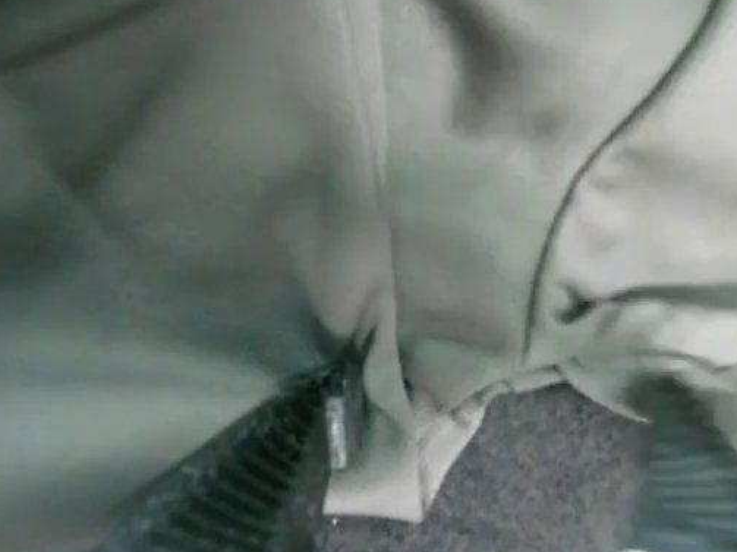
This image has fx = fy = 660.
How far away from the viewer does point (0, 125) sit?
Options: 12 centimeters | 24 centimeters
12 centimeters
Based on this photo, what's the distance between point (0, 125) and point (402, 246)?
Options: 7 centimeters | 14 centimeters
7 centimeters
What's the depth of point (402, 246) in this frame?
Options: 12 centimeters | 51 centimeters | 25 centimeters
12 centimeters
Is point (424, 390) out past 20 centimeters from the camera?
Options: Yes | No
No
